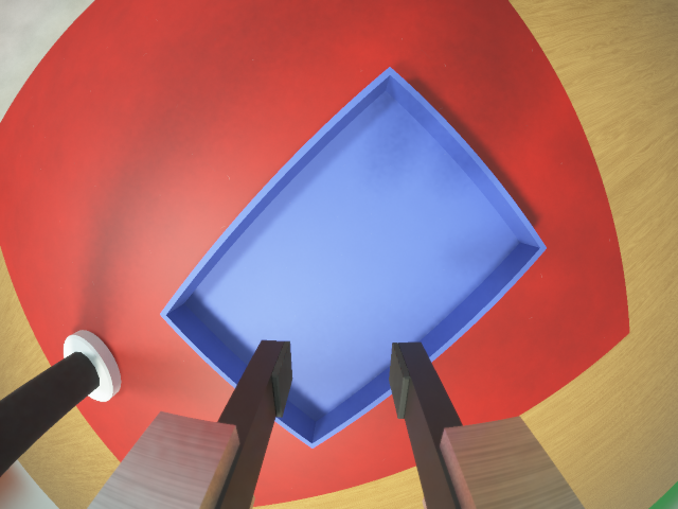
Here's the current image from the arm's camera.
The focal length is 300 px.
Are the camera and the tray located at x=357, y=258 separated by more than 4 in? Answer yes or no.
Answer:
Yes
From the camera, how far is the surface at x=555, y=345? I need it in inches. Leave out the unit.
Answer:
9.6
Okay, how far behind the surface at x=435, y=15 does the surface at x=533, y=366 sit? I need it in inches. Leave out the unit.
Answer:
1.9
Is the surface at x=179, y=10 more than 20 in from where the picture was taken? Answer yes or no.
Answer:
No
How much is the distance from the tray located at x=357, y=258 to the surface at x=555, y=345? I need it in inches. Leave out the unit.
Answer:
8.8
